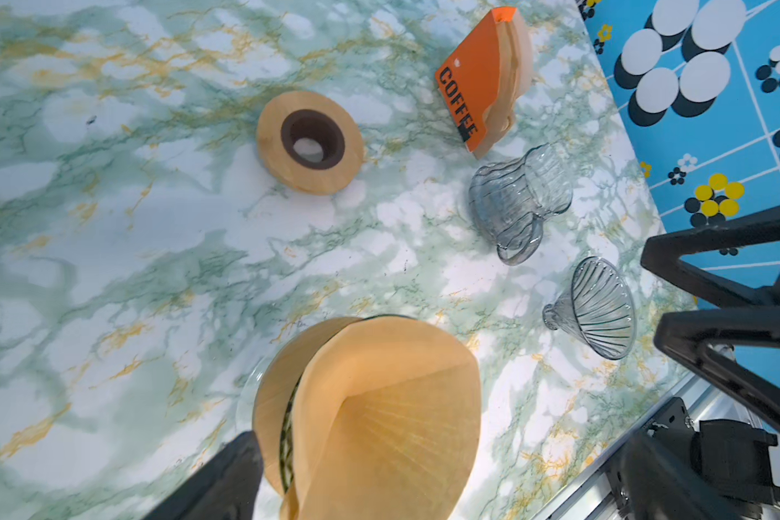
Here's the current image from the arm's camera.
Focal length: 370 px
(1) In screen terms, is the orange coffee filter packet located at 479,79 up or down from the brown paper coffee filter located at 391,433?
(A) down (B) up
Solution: B
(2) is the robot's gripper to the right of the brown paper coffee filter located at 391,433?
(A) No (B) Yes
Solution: B
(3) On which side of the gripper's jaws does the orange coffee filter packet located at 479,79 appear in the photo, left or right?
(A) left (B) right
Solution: B
